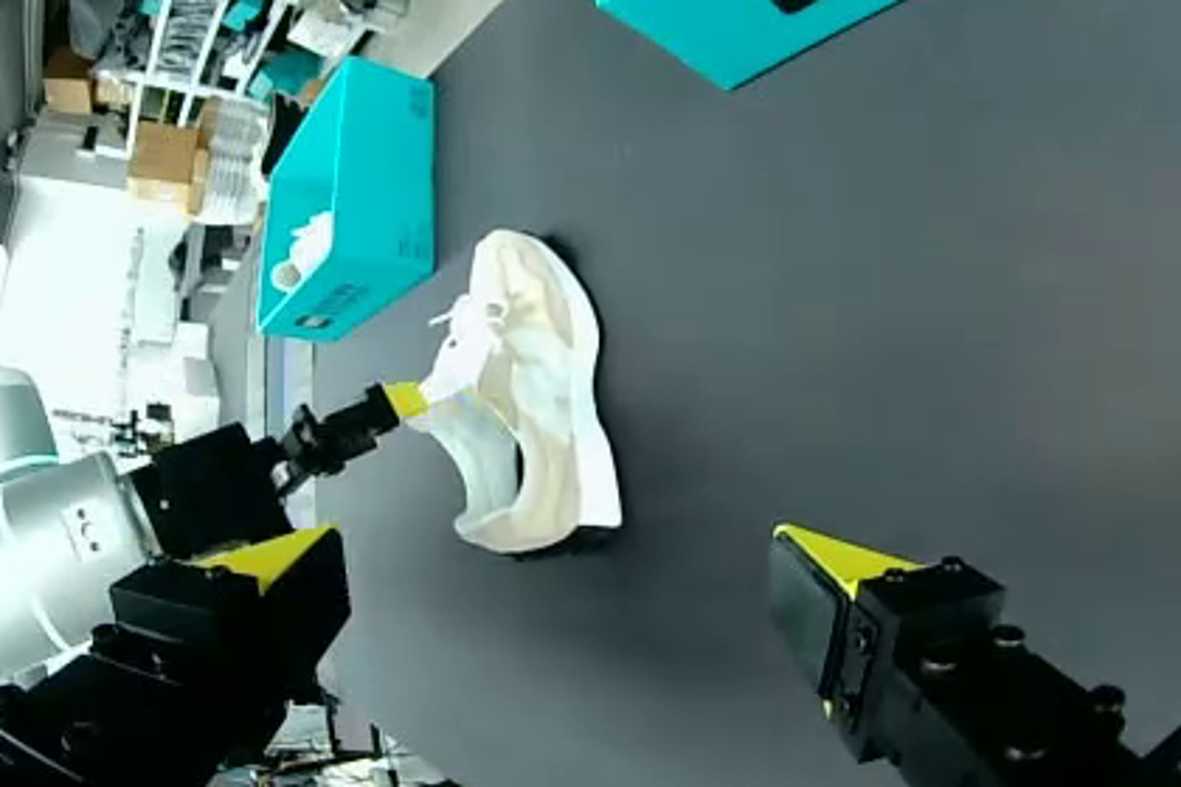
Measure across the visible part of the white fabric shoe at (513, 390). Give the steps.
Physical size ≈ 12.8 cm
Opposite edges: (431, 401), (590, 381)
Size in the image = √((590 − 431)² + (401 − 381)²) = 160 px
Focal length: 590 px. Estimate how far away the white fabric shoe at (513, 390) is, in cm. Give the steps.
Distance from the camera = focal length × physical size ÷ size in the image = 590 × 12.8 ÷ 160 = 47.2 cm
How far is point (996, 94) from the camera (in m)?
0.261
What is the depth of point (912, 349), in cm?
29.8
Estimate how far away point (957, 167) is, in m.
0.283
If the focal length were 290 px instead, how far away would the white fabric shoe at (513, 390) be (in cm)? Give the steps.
Distance from the camera = focal length × physical size ÷ size in the image = 290 × 12.8 ÷ 160 = 23.2 cm
